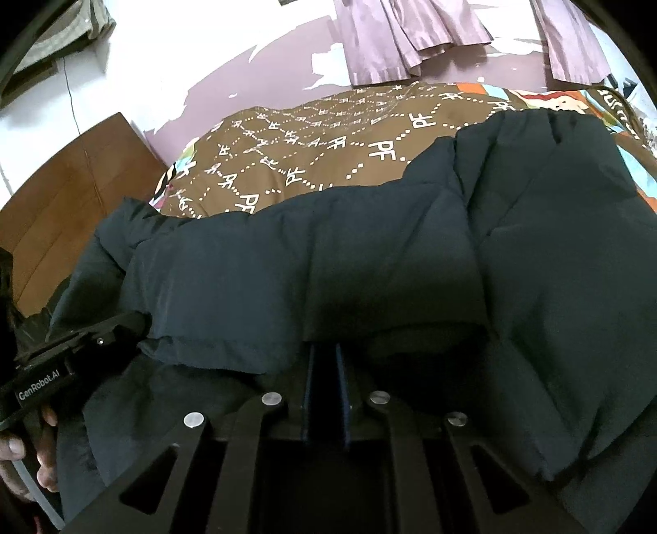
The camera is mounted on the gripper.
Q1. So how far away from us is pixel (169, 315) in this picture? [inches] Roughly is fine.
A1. That's 5 in.

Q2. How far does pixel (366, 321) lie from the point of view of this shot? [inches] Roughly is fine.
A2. Close to 4 in.

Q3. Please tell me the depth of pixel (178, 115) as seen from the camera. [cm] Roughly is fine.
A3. Roughly 78 cm from the viewpoint.

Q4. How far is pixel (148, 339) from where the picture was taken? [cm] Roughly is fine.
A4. Around 14 cm.

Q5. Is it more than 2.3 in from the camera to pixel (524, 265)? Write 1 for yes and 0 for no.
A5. 1

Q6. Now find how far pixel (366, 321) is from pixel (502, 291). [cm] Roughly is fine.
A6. The distance is about 6 cm.

